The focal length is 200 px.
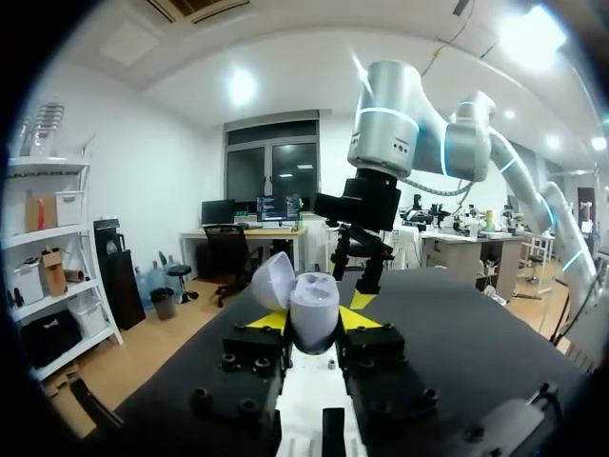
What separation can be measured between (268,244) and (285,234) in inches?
13.40

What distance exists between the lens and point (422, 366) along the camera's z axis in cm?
21.0

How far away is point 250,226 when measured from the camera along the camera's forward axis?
102.68 inches

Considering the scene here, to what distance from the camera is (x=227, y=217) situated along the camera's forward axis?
2601 millimetres

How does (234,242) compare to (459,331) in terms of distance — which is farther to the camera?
(234,242)

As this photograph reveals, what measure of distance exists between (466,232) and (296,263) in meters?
1.816

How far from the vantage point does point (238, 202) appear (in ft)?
10.460

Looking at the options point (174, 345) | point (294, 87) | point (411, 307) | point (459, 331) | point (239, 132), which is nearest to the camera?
point (459, 331)

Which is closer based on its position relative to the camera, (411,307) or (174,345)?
(411,307)

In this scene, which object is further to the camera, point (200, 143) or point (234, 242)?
point (200, 143)

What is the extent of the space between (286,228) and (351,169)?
4.168 ft

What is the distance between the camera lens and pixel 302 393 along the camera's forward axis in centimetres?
18.4

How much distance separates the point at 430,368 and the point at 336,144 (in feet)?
9.698

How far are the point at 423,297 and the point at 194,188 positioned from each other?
3.129 meters

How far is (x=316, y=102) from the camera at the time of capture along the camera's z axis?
2373 mm

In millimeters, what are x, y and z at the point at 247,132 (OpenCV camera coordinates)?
(-1121, -1709, 2990)

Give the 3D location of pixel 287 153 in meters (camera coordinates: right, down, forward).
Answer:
(-0.405, -1.249, 2.978)

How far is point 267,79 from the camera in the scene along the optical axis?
5.737 ft

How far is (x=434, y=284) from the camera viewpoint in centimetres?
50.5

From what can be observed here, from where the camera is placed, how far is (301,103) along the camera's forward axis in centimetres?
239.7

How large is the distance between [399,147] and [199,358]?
427 millimetres

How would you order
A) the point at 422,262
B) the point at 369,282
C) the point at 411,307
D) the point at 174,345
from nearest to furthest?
the point at 369,282 < the point at 411,307 < the point at 174,345 < the point at 422,262

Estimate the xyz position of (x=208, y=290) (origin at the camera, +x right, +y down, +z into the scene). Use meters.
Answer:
(-1.349, 0.748, 2.256)
